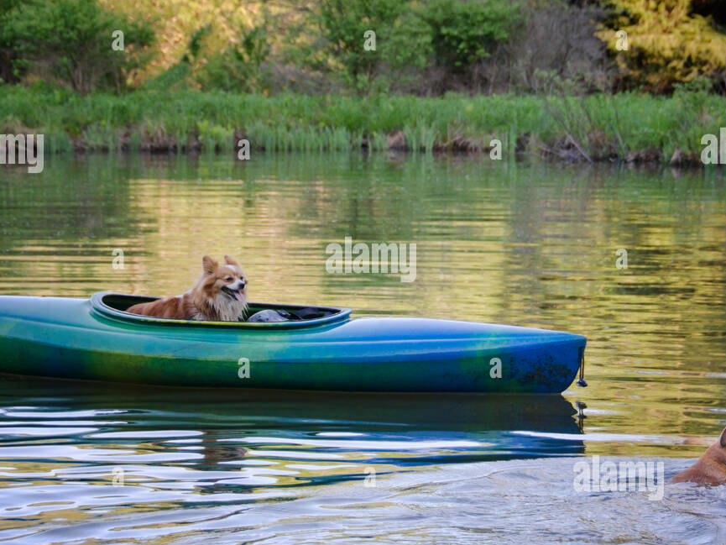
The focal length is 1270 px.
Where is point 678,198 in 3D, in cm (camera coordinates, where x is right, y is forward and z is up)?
(448, 1804, 105)

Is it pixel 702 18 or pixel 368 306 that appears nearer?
pixel 368 306

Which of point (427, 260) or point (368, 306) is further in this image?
point (427, 260)

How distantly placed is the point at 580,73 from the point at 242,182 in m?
16.6

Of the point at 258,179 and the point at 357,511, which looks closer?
the point at 357,511

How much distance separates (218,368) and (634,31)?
1140 inches

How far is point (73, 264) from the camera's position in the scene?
450 inches

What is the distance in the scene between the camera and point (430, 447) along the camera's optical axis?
6119mm

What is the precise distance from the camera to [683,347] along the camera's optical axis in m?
8.24

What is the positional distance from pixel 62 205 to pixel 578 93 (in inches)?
671

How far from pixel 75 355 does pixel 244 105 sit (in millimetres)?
21776

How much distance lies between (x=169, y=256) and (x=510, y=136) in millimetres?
14200

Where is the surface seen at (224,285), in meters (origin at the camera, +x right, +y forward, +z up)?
(-0.78, 7.17, -0.08)

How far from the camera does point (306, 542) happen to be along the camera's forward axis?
4479 millimetres

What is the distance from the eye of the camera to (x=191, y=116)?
91.0 feet

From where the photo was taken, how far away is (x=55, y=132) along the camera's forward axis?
2626cm

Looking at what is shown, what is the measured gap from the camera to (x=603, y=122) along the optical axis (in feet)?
77.1

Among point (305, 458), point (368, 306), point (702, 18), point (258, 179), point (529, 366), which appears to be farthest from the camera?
point (702, 18)

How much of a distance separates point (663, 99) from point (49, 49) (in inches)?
617

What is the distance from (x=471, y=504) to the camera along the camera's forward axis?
5026 millimetres

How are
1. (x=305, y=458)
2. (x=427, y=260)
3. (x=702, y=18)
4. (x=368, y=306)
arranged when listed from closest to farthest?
(x=305, y=458), (x=368, y=306), (x=427, y=260), (x=702, y=18)

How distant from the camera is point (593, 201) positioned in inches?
690

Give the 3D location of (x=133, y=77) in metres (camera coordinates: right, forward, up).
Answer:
(-6.38, 35.44, 5.40)
